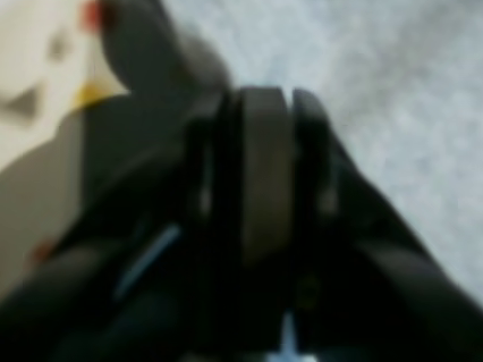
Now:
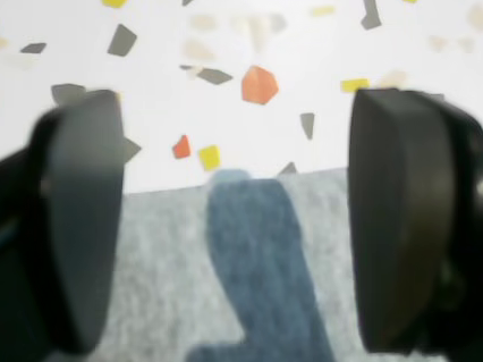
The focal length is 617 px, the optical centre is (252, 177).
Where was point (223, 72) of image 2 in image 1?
out of view
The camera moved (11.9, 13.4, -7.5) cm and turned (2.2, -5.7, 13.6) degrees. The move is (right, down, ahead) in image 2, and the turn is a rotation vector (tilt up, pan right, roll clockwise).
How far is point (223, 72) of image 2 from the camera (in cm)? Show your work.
Same point in image 1: out of view, so can't triangulate
Estimated depth ≈ 20.2 cm
